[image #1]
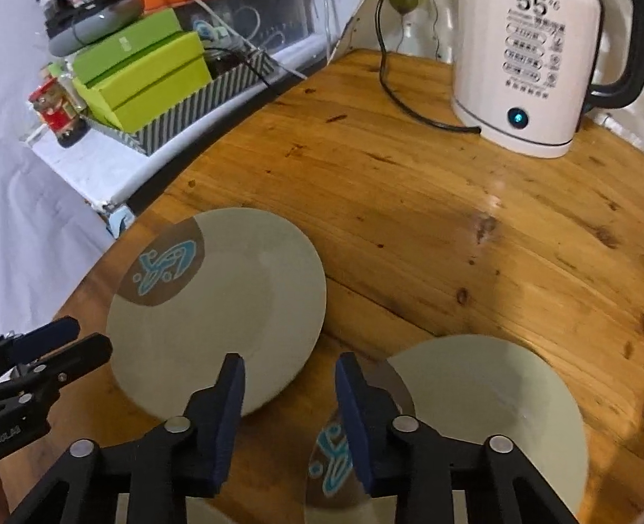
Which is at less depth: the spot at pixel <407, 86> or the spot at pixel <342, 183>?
the spot at pixel <342, 183>

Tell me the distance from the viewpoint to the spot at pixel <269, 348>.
17 cm

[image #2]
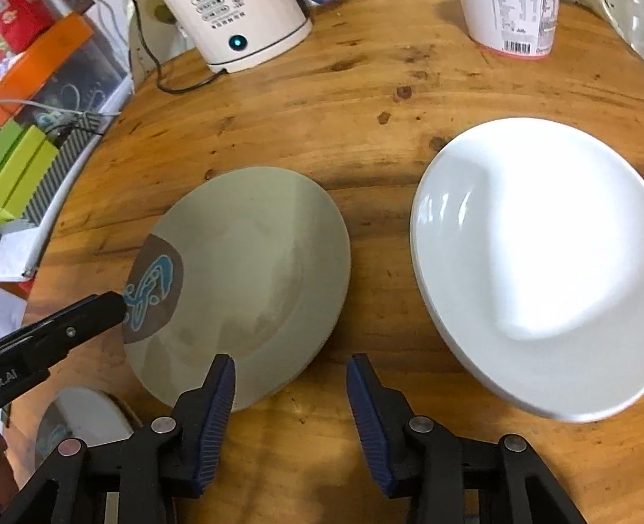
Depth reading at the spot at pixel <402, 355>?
14 cm

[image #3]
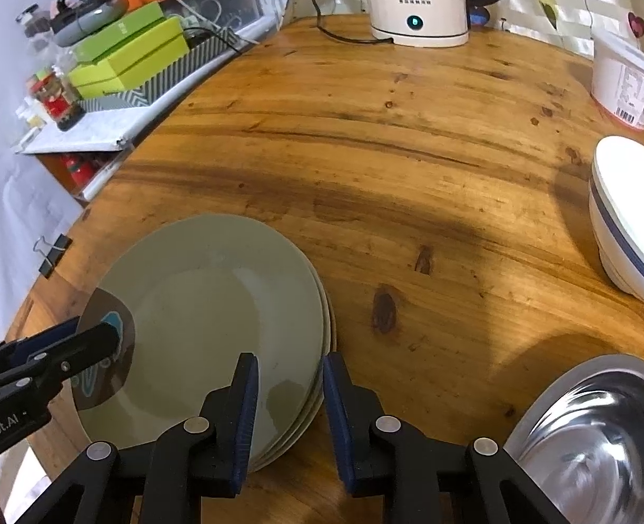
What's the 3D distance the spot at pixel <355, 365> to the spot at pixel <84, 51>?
59 cm

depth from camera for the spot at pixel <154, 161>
30 cm

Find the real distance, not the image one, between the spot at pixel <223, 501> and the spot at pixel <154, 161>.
31 cm

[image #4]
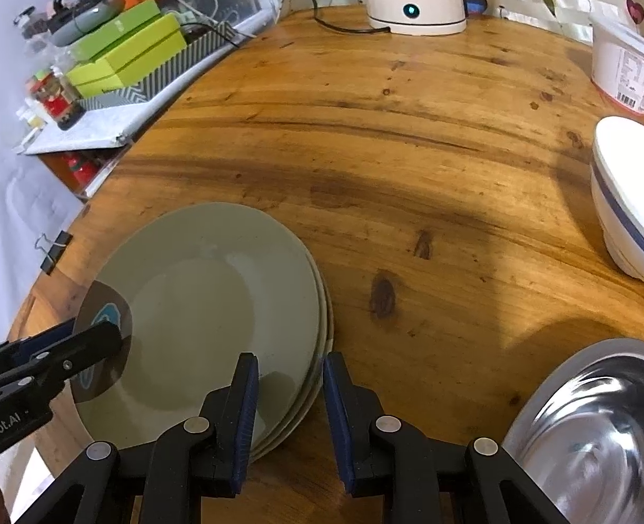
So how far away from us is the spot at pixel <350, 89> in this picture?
28 cm

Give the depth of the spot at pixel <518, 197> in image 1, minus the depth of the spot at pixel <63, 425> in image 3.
7 cm

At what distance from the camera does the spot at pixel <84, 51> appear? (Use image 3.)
33 cm

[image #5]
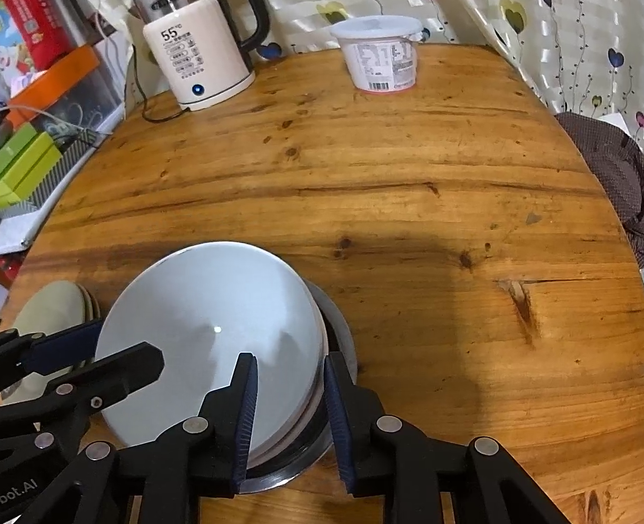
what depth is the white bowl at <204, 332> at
16 cm

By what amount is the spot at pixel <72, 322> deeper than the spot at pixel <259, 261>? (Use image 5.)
6 cm

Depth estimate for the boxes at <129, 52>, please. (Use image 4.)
36 cm

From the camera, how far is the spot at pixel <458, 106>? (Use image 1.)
28 cm

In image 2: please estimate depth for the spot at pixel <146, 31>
40 cm

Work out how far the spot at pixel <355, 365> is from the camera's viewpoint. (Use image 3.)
15 cm

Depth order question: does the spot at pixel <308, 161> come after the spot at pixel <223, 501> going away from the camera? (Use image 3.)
yes

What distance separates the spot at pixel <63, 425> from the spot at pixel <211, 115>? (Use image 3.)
34 cm

